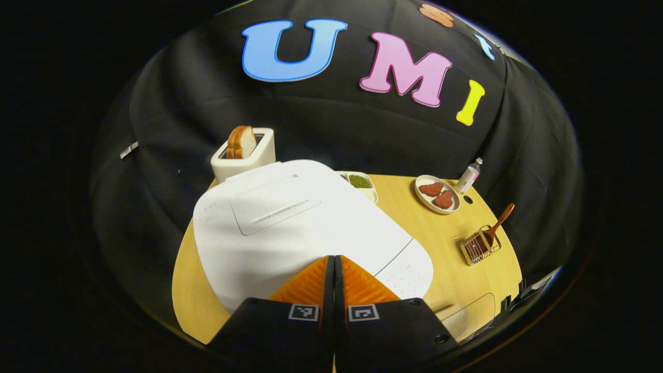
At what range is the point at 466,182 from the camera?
0.55 meters

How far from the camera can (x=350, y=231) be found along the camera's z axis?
0.18 metres

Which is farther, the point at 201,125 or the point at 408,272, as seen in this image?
the point at 201,125

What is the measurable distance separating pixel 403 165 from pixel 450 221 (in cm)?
34.6

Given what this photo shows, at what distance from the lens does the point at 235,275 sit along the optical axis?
11.9 centimetres

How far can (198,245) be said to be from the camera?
0.13 m

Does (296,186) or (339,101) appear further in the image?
(339,101)

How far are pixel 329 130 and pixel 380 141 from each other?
203 millimetres

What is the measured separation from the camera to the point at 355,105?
477mm

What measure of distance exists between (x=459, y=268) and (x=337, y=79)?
726 millimetres

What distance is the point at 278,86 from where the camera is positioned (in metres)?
0.39

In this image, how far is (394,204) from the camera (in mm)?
506

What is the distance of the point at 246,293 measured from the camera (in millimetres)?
107

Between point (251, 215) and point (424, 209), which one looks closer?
point (251, 215)

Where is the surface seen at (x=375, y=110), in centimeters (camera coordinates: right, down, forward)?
(14.7, -30.7, 49.6)

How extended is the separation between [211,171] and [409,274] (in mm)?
731

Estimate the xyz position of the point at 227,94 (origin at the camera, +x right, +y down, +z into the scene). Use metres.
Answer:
(-0.328, -0.337, 0.358)
